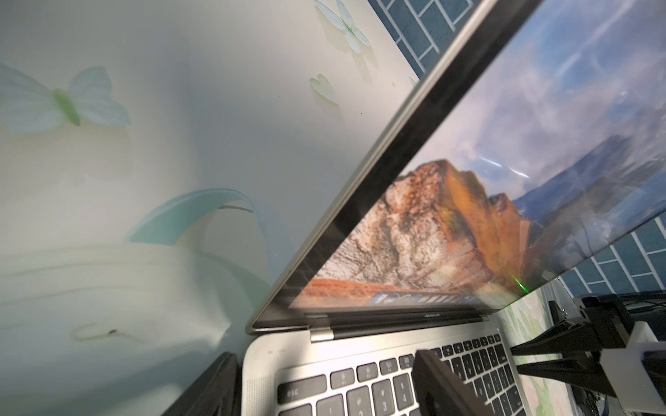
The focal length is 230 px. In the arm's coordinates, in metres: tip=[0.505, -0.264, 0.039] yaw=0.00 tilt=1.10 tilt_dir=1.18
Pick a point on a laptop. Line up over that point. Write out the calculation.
Laptop: pixel (426, 247)
Going straight down, the gripper lands at: (304, 355)
Gap right in the picture ≈ 0.023 m
Gap up in the picture ≈ 0.036 m
Picture right, in the arm's axes = (cos(yaw), sin(yaw)) = (cos(0.00), sin(0.00)) = (1.000, 0.000)
Picture up, in the arm's axes = (-sin(yaw), cos(yaw)) = (0.000, 1.000)
Move = gap right * picture right + gap up * picture up = 0.023 * (1.000, 0.000) + 0.036 * (0.000, 1.000) = (0.023, 0.036) m
New position = tip + move = (0.505, -0.264) + (0.023, 0.036) = (0.528, -0.228) m
Length of the move = sqrt(0.023^2 + 0.036^2) = 0.043 m
Lined up to begin with (within 0.02 m)? 0.043 >= 0.02, so no
